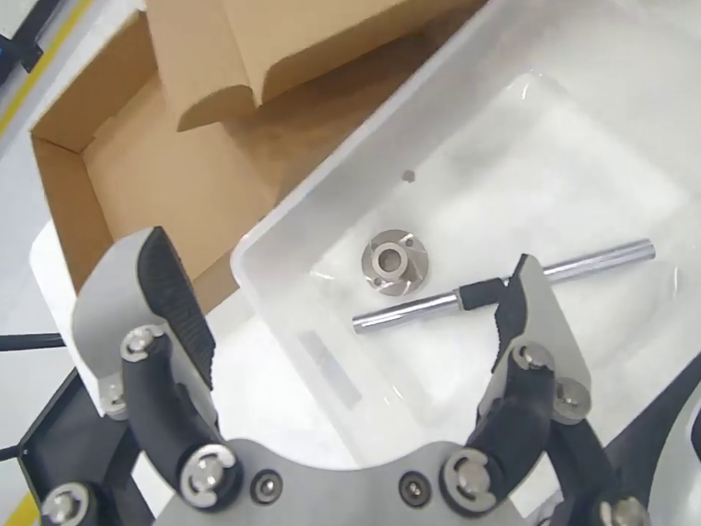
<question>Set the gripper width for the flange at pixel 395,267: how wide is it in centimetres? A rough figure will do.</question>
<answer>6</answer>
<question>Give me the range from the camera to the rod at pixel 412,309. Give it in centimetres. A rough figure will do.</question>
<answer>29</answer>
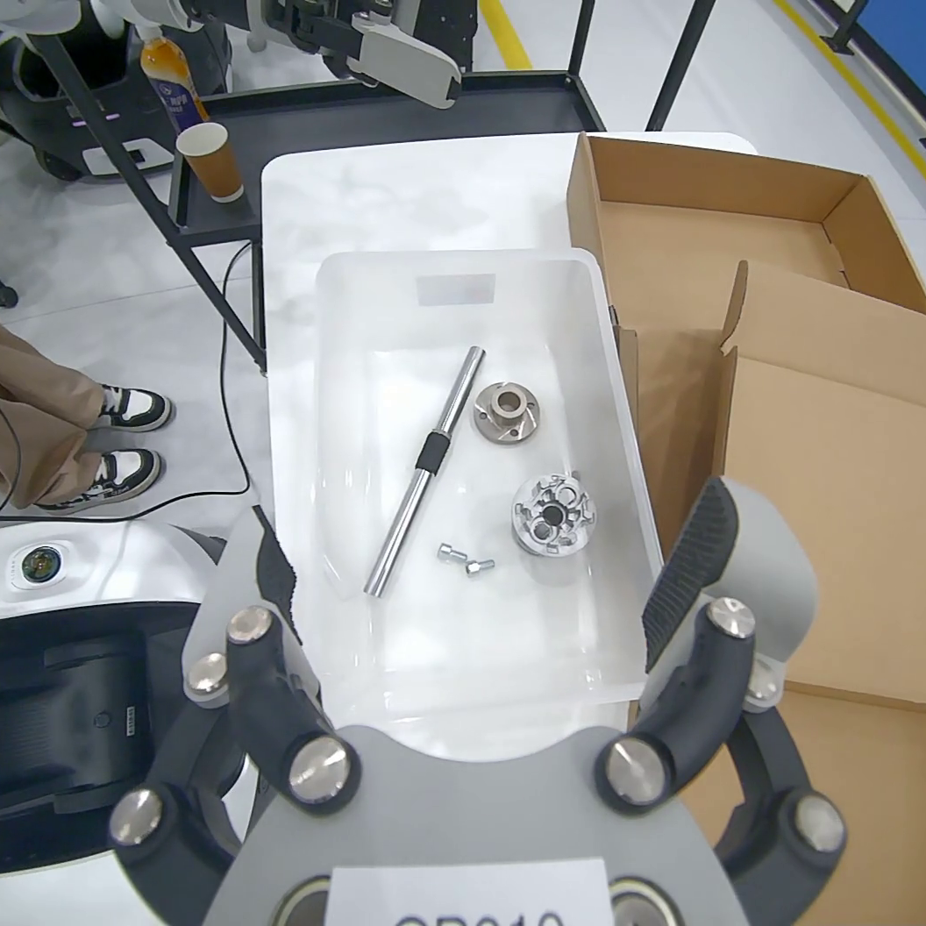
<question>Set the gripper width for the brushed metal flanged hub at pixel 508,413: how wide is it in centimetres? A rough figure will do.</question>
<answer>6</answer>
<question>Give me the range from the camera to the smooth white table at pixel 404,193. Give it in centimetres. A rough figure will do.</question>
<answer>45</answer>
